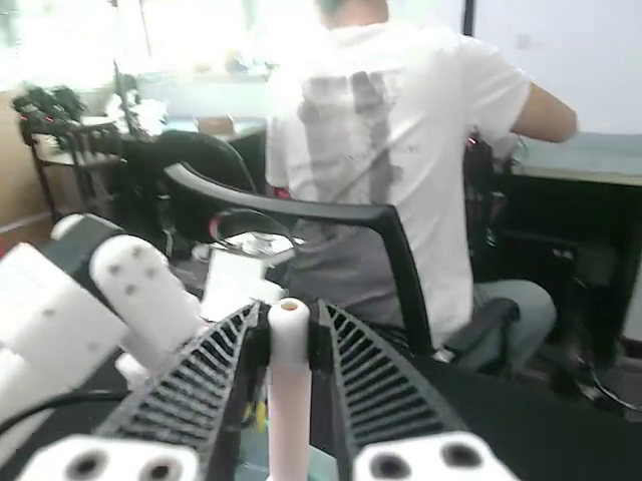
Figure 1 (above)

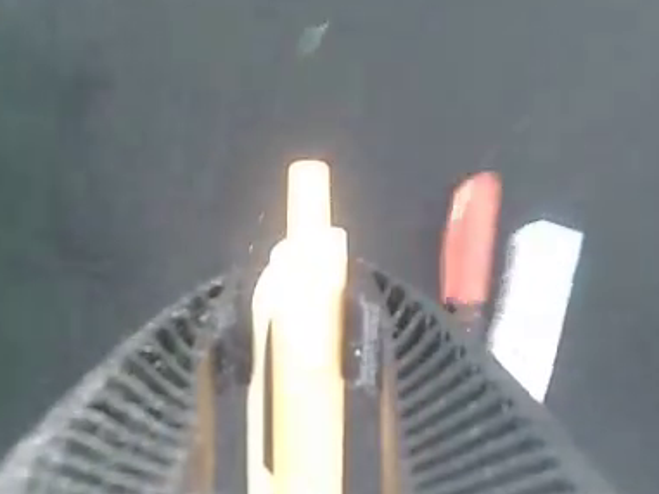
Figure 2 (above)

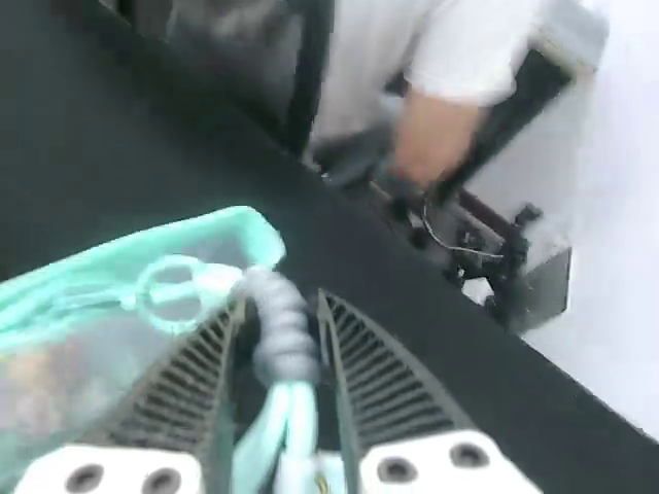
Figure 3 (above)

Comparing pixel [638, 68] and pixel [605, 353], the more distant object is pixel [638, 68].
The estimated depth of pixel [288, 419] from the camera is 11 centimetres.
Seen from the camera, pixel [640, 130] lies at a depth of 101 centimetres.
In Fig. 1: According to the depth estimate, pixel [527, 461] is 42 centimetres from the camera.
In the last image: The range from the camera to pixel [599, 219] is 100 centimetres.
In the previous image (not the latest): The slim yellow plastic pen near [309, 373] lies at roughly 13 centimetres from the camera.
